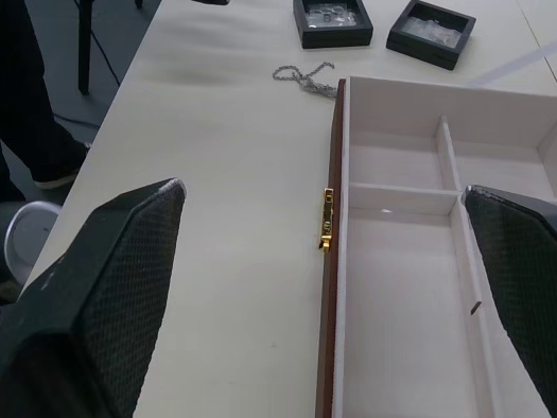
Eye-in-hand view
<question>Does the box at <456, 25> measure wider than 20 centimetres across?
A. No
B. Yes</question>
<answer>A. No</answer>
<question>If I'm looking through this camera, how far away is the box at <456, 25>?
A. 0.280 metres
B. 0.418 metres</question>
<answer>B. 0.418 metres</answer>
